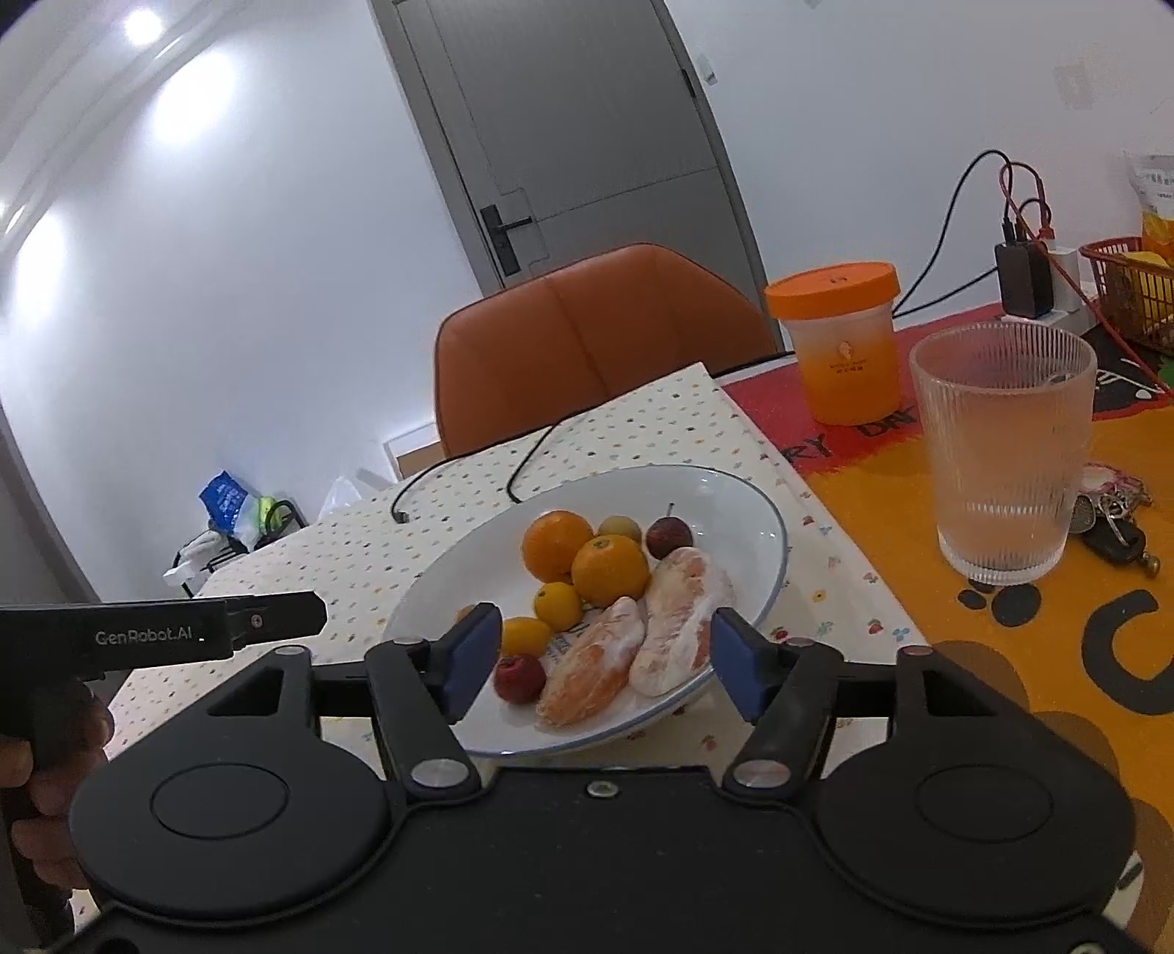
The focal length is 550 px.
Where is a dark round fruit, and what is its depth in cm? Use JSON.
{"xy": [666, 534], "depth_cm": 28.4}
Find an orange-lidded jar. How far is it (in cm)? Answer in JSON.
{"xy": [837, 312], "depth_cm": 33.1}
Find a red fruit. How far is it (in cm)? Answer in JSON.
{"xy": [519, 677], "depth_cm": 23.5}
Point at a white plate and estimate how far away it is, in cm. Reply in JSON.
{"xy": [731, 518], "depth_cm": 27.4}
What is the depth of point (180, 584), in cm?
168.4
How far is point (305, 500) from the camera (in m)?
1.880
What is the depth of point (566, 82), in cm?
138.2
